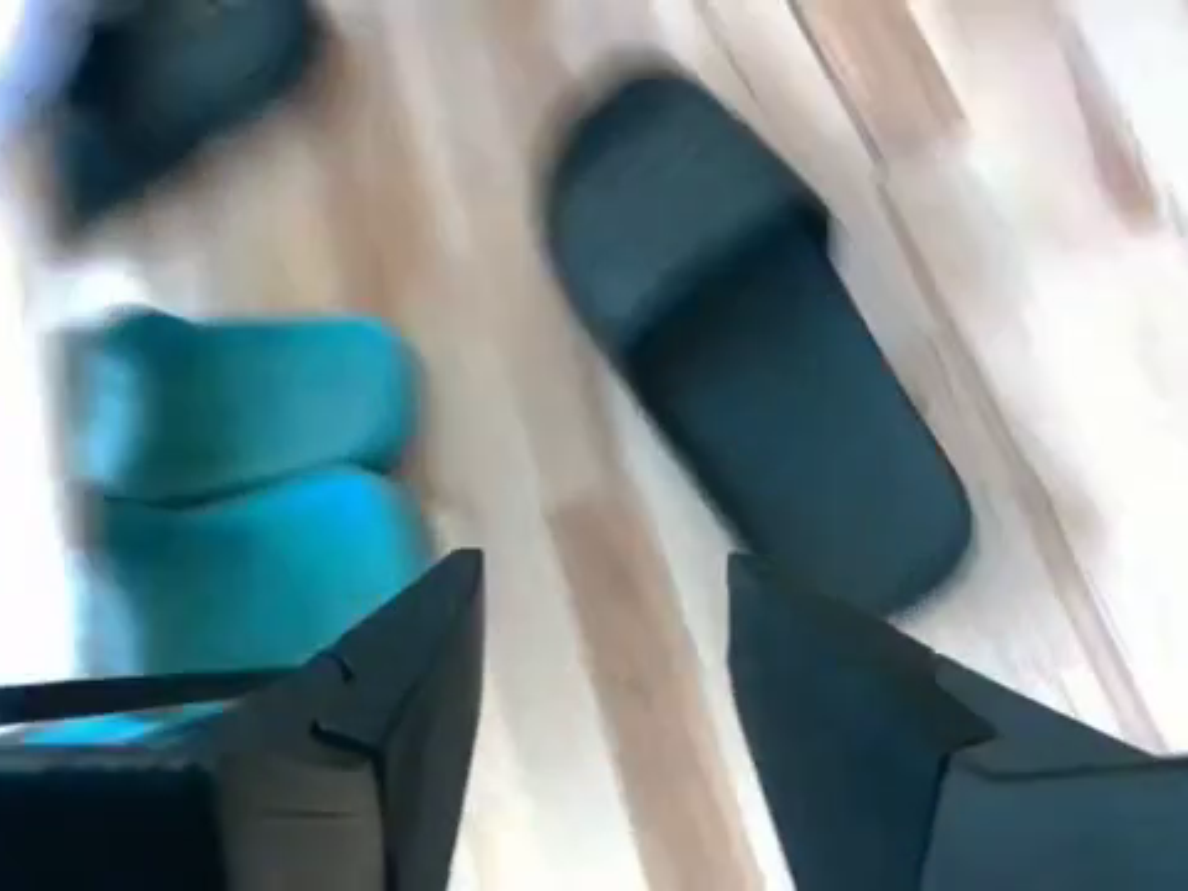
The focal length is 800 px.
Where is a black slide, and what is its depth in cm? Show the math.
Position in the image: (691, 226)
Opposite edges: (592, 109), (931, 584)
Size in pixels = sqrt((931 - 592)^2 + (584 - 109)^2) = 584 px
Actual size: about 22.9 cm
Distance from the camera = focal length * actual size / size in pixels = 800 * 22.9 / 584 = 31.4 cm
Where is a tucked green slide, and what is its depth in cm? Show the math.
Position in the image: (219, 407)
Opposite edges: (241, 322), (241, 488)
Size in pixels = 488 - 322 = 166 px
Actual size: about 7.7 cm
Distance from the camera = focal length * actual size / size in pixels = 800 * 7.7 / 166 = 37.1 cm
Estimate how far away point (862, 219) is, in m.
0.320
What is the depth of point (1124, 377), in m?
0.280
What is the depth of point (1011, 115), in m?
0.308
